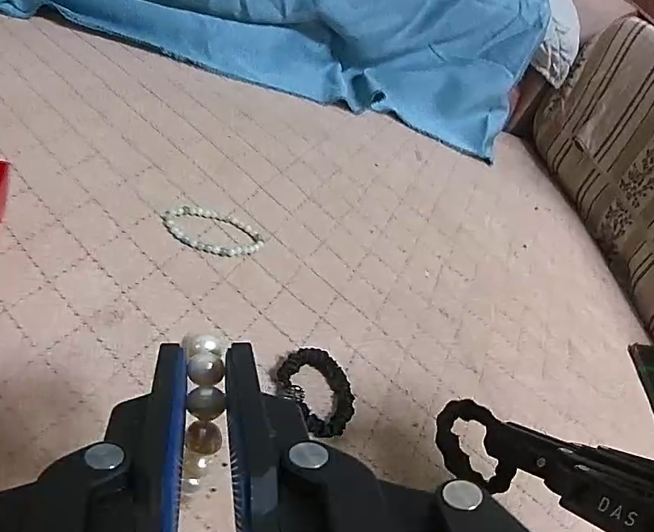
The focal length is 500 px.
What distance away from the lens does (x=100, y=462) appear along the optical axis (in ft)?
0.24

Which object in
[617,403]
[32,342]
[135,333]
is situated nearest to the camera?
[32,342]

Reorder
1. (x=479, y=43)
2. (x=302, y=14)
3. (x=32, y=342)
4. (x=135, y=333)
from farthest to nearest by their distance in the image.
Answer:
(x=479, y=43)
(x=302, y=14)
(x=135, y=333)
(x=32, y=342)

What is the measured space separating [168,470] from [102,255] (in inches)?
9.70

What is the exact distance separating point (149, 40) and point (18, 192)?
28.3 cm

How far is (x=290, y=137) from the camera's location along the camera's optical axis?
0.48m

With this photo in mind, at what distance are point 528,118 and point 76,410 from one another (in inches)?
34.71

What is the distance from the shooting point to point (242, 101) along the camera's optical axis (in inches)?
19.33

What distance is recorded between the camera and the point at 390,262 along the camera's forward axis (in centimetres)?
43.4

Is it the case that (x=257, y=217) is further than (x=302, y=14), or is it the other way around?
(x=302, y=14)

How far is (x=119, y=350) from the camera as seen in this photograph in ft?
0.84

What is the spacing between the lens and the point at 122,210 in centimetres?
32.3

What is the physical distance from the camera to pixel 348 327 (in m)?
0.36

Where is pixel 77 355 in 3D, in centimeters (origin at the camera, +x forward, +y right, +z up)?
(24.2, -13.3, -5.1)

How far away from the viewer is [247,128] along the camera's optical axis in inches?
18.19

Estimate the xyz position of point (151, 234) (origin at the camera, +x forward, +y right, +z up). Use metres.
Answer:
(0.323, -0.119, 0.021)

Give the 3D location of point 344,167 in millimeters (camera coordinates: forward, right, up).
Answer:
(495, 19, 98)

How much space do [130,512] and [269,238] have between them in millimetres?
315

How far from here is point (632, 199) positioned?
0.66m

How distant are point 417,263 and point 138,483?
0.39m

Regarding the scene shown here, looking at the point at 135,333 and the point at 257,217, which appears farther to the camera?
the point at 257,217

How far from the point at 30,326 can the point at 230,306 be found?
12.9 cm

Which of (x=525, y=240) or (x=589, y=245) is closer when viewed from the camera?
(x=525, y=240)
